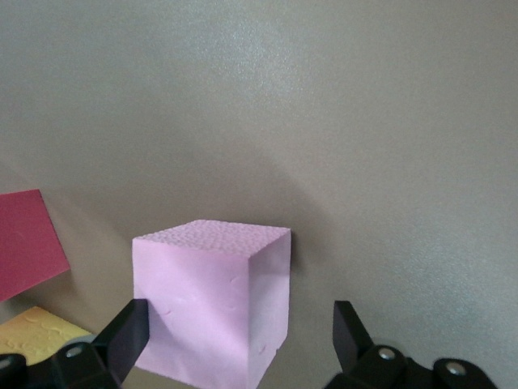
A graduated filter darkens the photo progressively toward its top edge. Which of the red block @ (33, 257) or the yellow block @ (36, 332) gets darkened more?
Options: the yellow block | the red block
the red block
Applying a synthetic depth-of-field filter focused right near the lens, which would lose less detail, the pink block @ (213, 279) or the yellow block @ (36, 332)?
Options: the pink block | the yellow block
the pink block
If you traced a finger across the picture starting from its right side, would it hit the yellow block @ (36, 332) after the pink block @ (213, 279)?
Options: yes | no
yes
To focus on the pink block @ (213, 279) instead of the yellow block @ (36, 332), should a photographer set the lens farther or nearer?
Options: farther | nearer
nearer
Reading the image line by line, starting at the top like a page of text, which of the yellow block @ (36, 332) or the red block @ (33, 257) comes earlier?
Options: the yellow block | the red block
the red block
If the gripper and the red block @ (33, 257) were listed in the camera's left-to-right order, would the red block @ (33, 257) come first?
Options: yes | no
yes
